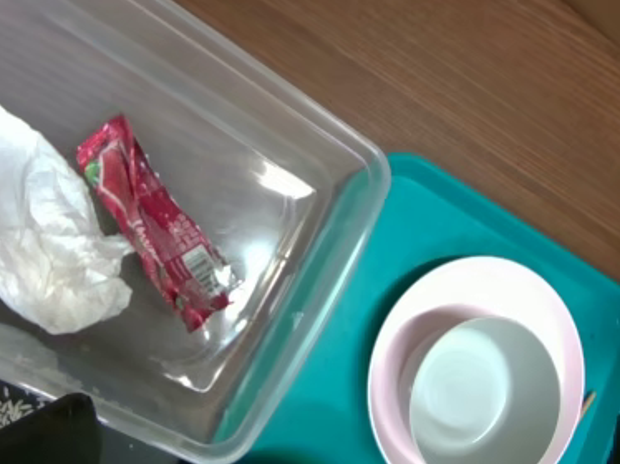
Looking down from my wrist, is the white napkin near (5, 226) off to my left? (yes/no) Yes.
how much left or right till im lined up with the red wrapper near (186, 267)
Reply in plain English. Measured sideways from the fingers, the position of the red wrapper near (186, 267) is 10.9 cm to the left.
Suppose you drive the end effector forward by 8.7 cm. Would you still come up short of the white napkin near (5, 226)? (yes/no) Yes.
Along the approach vector, what's the offset from the TCP to the red wrapper near (186, 267)? Reply in plain English. In the gripper's forward direction, the gap from the tips to the red wrapper near (186, 267) measures 22.4 cm.
